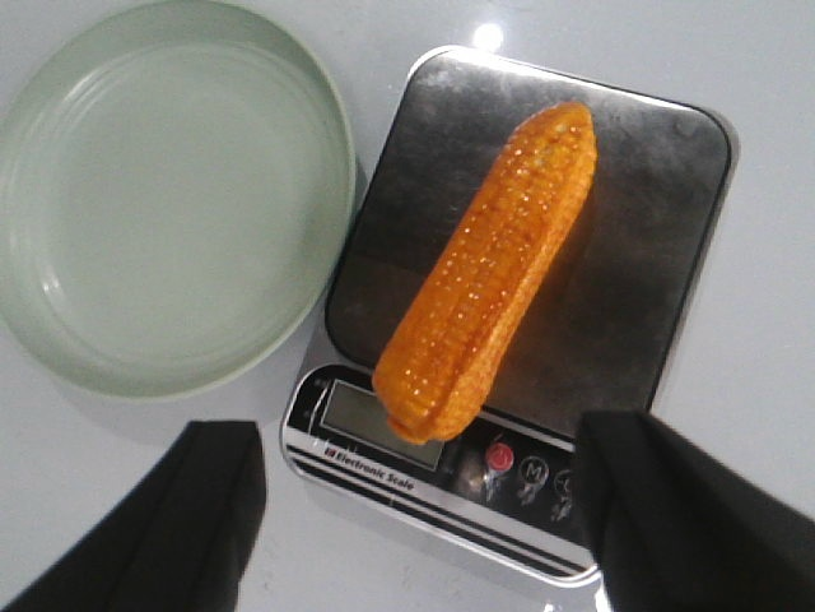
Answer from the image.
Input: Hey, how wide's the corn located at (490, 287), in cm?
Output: 3.6 cm
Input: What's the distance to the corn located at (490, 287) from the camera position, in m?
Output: 0.218 m
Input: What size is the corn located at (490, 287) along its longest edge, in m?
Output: 0.135 m
